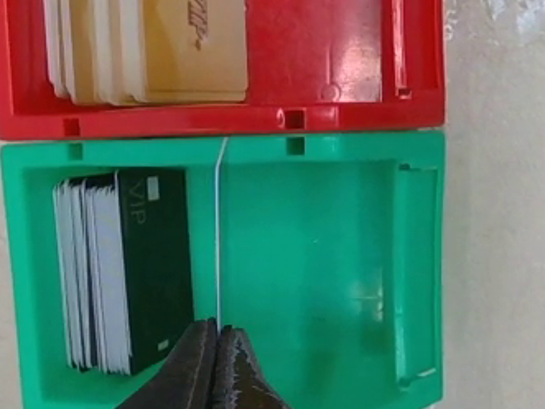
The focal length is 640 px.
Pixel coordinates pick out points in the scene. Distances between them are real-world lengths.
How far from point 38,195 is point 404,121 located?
15.7 cm

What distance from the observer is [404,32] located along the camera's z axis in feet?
0.857

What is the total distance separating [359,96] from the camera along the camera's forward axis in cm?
30.9

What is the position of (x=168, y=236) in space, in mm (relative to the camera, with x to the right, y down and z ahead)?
(-51, 16, 315)

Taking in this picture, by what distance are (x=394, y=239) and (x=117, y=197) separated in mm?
122

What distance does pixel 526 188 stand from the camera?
0.299 metres

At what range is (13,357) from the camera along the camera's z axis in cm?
36.4

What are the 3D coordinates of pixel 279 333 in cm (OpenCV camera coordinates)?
(0.3, 6.7, 32.9)

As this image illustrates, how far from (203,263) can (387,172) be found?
0.112 m

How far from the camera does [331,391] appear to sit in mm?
276

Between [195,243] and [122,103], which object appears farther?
[195,243]

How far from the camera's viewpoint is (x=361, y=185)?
0.315 meters

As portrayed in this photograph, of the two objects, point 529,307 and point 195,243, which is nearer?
point 529,307

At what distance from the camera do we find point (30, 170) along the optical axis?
0.886 ft

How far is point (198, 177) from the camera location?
328 millimetres

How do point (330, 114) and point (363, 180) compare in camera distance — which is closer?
point (330, 114)

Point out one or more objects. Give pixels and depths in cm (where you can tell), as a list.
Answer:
- tan cards [178,0]: 29.2 cm
- green bin [376,266]
- held card [216,233]: 32.7 cm

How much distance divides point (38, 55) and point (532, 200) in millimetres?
231
